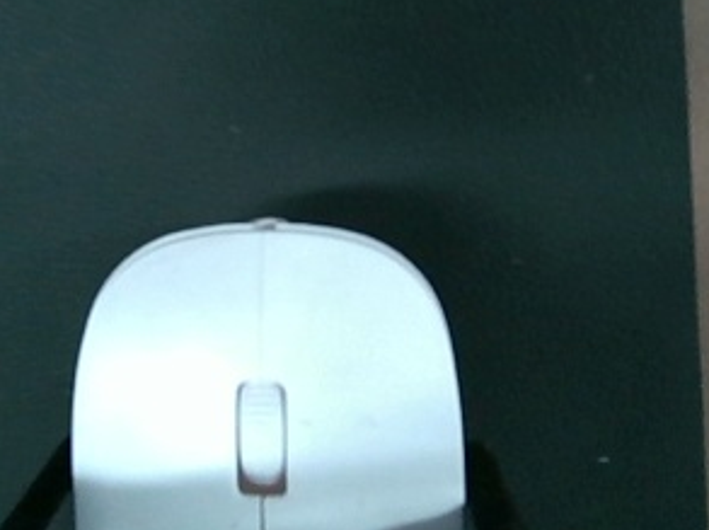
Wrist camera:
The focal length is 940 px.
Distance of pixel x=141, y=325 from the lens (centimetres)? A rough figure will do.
Approximately 14 centimetres.
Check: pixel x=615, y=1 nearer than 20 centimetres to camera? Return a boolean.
True
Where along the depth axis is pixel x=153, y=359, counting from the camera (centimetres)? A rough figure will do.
Approximately 14 centimetres.
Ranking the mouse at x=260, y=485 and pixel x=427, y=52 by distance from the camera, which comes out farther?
Pixel x=427, y=52.
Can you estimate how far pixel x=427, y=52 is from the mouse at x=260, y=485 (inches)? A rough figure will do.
Approximately 3 inches.
